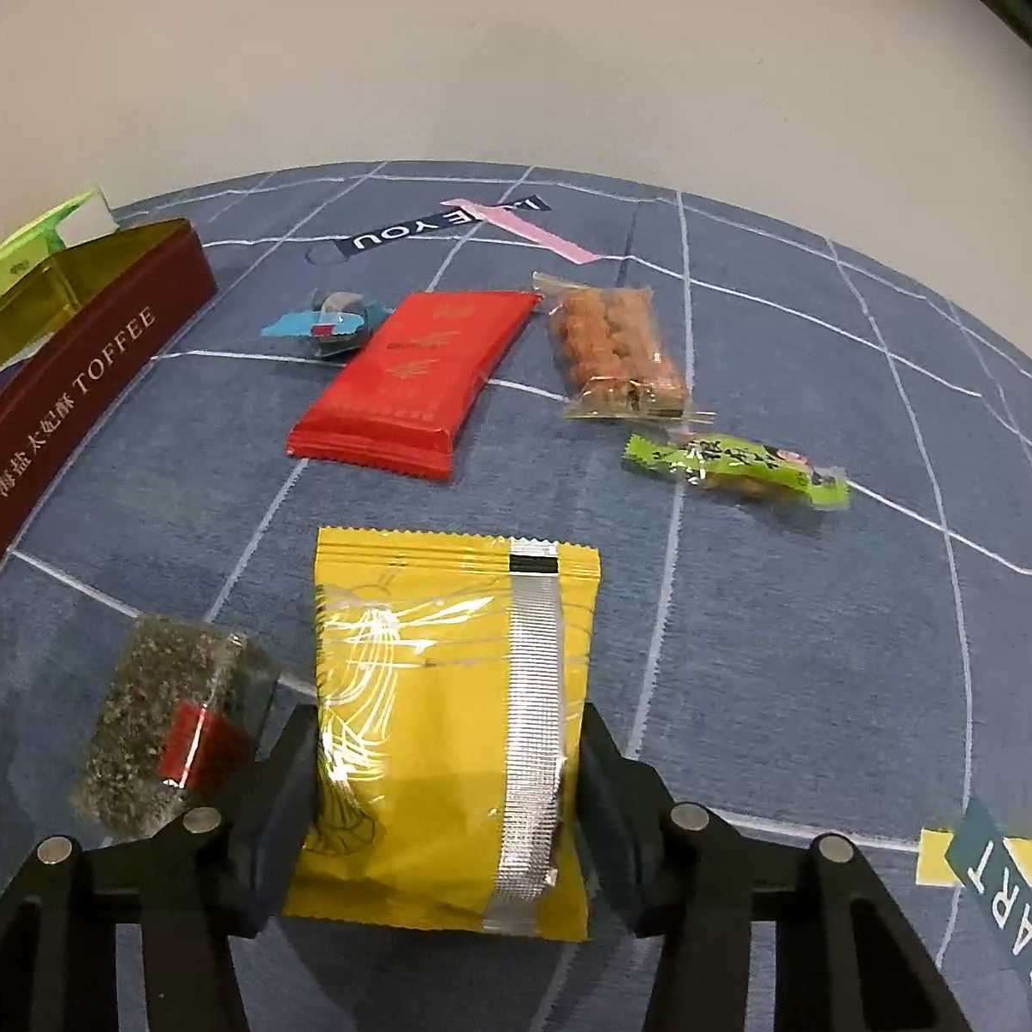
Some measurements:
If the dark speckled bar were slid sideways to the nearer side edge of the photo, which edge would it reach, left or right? left
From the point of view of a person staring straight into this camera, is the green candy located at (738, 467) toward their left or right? left
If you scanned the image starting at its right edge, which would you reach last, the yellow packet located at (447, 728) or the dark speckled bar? the dark speckled bar
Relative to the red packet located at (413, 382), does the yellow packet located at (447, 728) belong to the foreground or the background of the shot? the foreground
